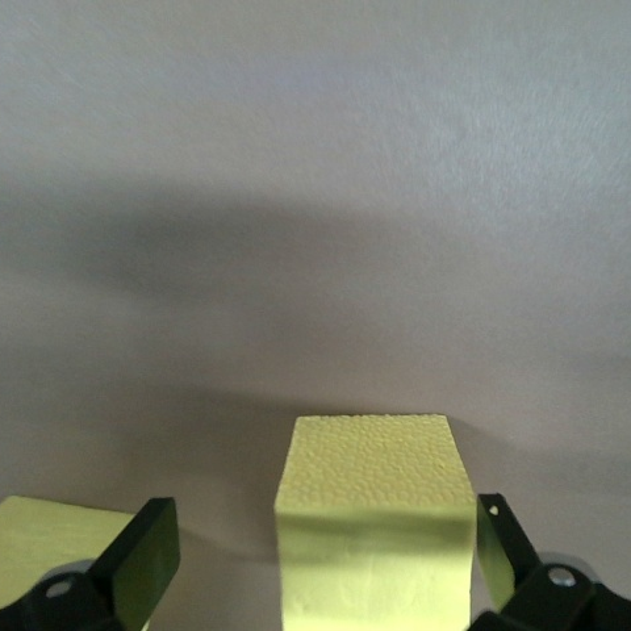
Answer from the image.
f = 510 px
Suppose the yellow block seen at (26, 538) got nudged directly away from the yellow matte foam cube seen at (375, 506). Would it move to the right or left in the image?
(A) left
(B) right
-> A
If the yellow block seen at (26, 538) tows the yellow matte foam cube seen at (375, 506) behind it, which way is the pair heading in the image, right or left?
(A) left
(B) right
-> A
